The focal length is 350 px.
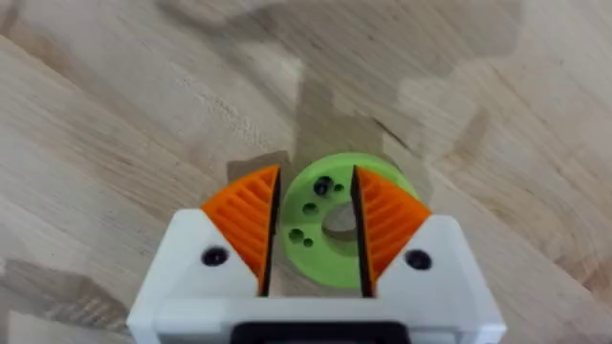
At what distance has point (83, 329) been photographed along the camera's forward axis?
0.827 feet

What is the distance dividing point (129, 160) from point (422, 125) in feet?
0.599

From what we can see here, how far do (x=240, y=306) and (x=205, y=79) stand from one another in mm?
146

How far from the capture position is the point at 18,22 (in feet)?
0.631

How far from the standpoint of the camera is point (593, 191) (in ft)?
0.766

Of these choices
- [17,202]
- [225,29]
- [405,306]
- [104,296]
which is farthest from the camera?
[104,296]

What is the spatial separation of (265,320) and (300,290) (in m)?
0.164

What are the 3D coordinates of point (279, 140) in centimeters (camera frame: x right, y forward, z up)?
(-1.9, 21.6, 1.6)

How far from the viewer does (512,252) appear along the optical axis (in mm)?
245

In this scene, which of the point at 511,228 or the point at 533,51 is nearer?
the point at 533,51

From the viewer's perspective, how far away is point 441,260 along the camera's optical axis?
0.114m

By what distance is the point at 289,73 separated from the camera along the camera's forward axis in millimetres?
205

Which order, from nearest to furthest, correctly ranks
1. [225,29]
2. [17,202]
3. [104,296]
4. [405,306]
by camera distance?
[405,306] < [225,29] < [17,202] < [104,296]

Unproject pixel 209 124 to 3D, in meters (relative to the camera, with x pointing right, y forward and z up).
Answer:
(-0.061, 0.212, 0.026)

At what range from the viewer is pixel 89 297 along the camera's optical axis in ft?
0.802

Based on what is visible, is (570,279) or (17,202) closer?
(17,202)

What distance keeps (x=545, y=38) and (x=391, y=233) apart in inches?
6.46

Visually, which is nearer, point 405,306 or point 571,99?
point 405,306

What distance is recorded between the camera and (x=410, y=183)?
0.227 meters

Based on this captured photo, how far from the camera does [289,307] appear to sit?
0.096 metres

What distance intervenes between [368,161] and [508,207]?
0.103 m

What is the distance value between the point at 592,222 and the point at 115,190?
1.048 feet

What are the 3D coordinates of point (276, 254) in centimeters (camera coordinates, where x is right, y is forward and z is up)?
(-2.3, 24.0, -6.0)
